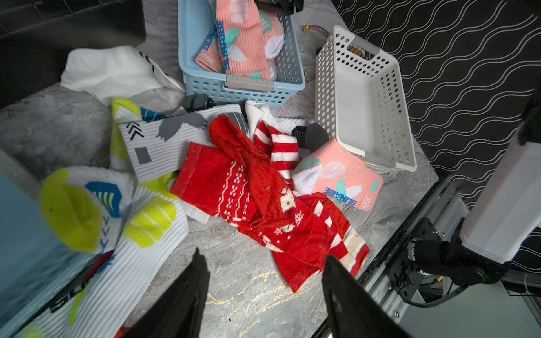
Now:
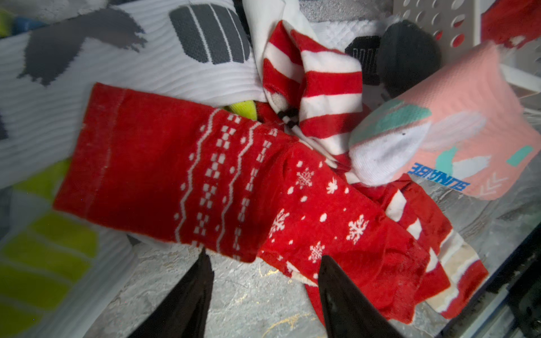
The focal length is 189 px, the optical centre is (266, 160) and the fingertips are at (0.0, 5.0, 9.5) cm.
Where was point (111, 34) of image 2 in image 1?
[194, 122]
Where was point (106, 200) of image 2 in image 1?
[190, 190]
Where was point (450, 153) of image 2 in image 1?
[342, 183]
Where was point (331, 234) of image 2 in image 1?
[285, 219]
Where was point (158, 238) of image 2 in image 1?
[208, 210]
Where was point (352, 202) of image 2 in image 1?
[295, 203]
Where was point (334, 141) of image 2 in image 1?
[285, 172]
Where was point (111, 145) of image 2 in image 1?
[195, 166]
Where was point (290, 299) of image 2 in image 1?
[264, 262]
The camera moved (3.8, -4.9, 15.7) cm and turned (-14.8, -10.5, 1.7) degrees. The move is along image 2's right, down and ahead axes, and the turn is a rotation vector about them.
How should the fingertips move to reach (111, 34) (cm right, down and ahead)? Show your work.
Same point in image 1: (194, 122)
Lens distortion: small
Without the rotation = (194, 122) rotated by (14.8, 10.5, -1.7) degrees = (225, 73)
Parallax in x = 225 - 111 = 114 px
Pixels from centre = 225 - 266 = -41 px
Depth = (focal length * move right - pixels from centre * move ahead) / parallax = (189 * 3.8 - (-41) * 15.7) / 114 = (718.2 - (-643.7)) / 114 = 1361.9 / 114 = 11.9 cm
Right of the camera ~ -9.8 cm
Down from the camera ~ -7.4 cm
Offset = (right, down, depth) - fingertips = (-9.8, -7.4, 11.9) - (0.0, 5.0, 9.5) = (-9.8, -12.4, 2.4) cm
Is that point where the fingertips would close? no
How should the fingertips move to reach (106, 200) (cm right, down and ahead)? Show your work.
Same point in image 1: (190, 190)
Lens distortion: small
Without the rotation = (190, 190) rotated by (14.8, 10.5, -1.7) degrees = (229, 142)
Parallax in x = 229 - 106 = 123 px
Pixels from centre = 229 - 266 = -37 px
Depth = (focal length * move right - pixels from centre * move ahead) / parallax = (189 * 3.8 - (-37) * 15.7) / 123 = (718.2 - (-580.9)) / 123 = 1299.1 / 123 = 10.6 cm
Right of the camera = (x - centre x) * depth / focal length = (106 - 266) * 10.6 / 189 = -9.0 cm
Down from the camera = (y - centre y) * depth / focal length = (200 - 160) * 10.6 / 189 = 2.2 cm
Offset = (right, down, depth) - fingertips = (-9.0, 2.2, 10.6) - (0.0, 5.0, 9.5) = (-9.0, -2.8, 1.1) cm
Is that point where the fingertips would close? no
